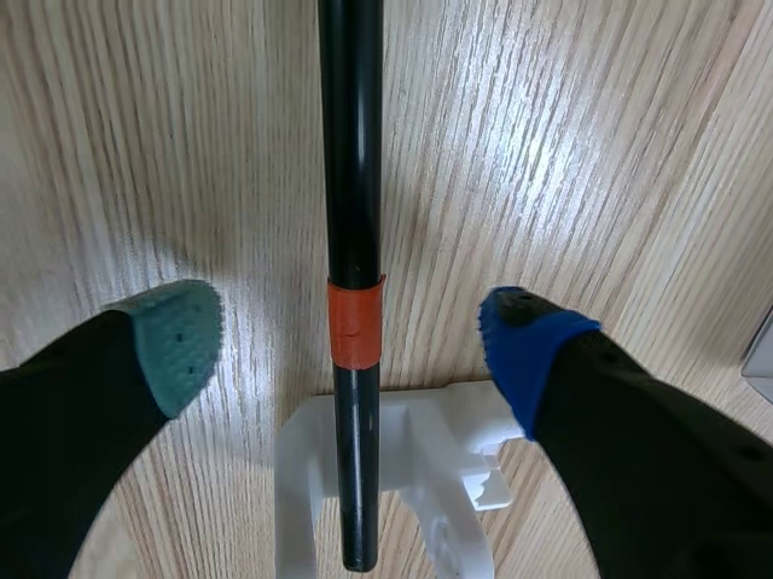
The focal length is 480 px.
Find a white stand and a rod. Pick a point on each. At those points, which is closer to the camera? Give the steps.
White stand: at (443, 434), depth: about 14.9 cm
Rod: at (350, 23), depth: about 8.3 cm
Comparison: 8.3 < 14.9
Answer: rod
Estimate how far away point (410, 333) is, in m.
0.149
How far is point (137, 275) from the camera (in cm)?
12.0
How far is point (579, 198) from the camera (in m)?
0.134
